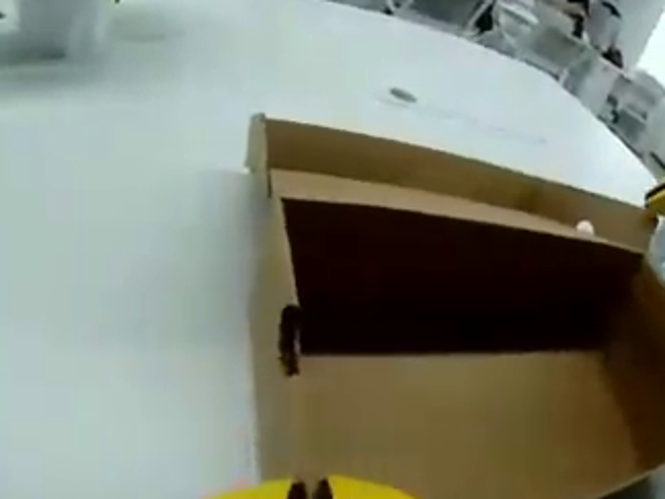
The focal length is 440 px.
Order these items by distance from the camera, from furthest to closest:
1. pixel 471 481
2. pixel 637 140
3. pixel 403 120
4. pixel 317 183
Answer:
pixel 637 140, pixel 403 120, pixel 317 183, pixel 471 481

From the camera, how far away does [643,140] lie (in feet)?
12.608

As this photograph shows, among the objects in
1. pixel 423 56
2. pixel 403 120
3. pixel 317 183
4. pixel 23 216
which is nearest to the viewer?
pixel 23 216

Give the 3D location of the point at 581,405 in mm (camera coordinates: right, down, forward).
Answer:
(175, 104, 251)

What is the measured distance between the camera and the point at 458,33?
2317 mm

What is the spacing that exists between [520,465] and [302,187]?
250 mm

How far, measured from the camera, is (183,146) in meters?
0.363

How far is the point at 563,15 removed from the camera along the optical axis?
255.9 cm

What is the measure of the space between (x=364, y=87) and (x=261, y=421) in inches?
19.38

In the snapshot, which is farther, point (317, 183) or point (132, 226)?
point (317, 183)

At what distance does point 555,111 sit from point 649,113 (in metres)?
4.304

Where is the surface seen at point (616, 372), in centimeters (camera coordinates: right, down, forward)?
(23.4, 9.4, 28.8)

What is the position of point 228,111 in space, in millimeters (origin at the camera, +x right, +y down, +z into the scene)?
(-106, -145, 428)

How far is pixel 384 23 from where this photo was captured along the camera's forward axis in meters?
0.939

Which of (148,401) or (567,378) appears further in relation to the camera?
(567,378)

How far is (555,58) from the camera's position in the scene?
2.698m

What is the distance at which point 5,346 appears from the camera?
19.1 cm

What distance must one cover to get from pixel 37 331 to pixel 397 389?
0.684ft

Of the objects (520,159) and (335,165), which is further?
(520,159)

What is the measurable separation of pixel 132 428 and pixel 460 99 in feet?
2.145

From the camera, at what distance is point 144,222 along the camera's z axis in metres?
0.287

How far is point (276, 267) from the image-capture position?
17.1cm

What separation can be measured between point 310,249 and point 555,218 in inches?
11.99
